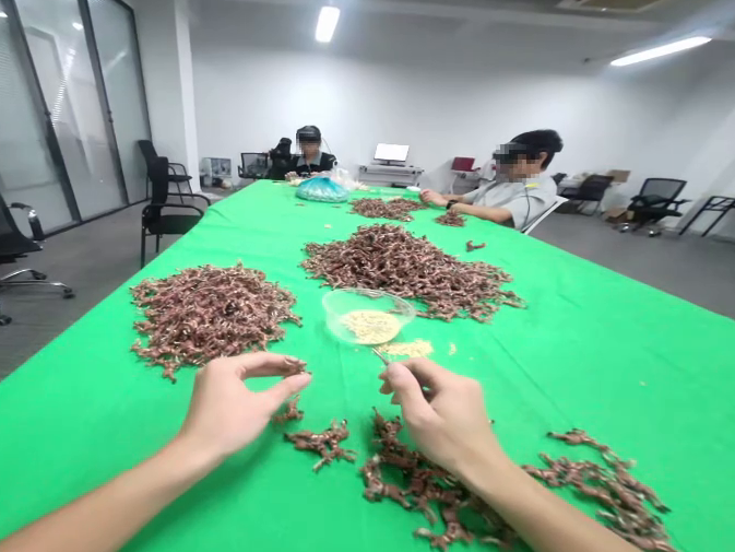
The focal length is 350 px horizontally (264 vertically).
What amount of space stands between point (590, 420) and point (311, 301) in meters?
0.430

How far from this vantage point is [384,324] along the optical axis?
0.550m

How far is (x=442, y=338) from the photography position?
0.582 meters

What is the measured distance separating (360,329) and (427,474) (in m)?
0.276

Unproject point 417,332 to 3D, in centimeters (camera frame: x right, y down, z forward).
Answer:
(7.6, 12.5, 58.7)

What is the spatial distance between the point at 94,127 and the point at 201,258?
21.335 ft

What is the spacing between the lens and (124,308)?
18.85 inches

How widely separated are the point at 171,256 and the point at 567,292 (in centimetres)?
91.2

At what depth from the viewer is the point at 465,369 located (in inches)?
19.83

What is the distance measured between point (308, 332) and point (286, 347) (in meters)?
0.054

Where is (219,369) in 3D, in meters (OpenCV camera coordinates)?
(-0.121, 0.102, 0.259)

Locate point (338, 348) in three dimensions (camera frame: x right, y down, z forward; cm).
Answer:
(-4.3, 14.1, 49.8)

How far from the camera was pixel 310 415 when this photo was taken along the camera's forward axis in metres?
0.350

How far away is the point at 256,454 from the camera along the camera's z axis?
28.8 cm

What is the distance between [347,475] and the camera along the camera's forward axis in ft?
0.952

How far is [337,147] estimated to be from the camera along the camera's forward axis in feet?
21.306

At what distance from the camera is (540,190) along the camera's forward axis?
1.958 metres
